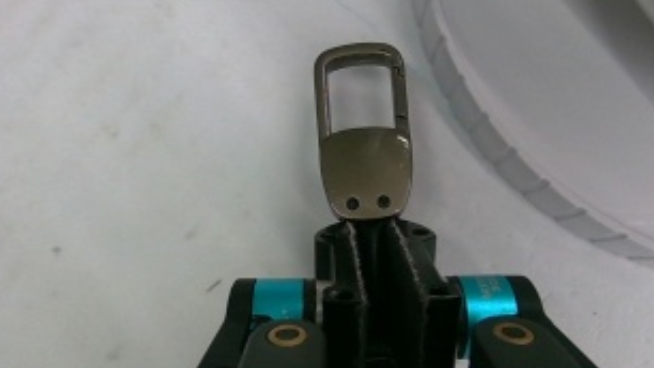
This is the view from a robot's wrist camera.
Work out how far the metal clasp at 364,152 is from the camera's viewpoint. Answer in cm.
9.1 cm.

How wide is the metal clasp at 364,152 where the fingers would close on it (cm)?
1.8 cm.

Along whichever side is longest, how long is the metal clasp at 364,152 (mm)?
35 mm.

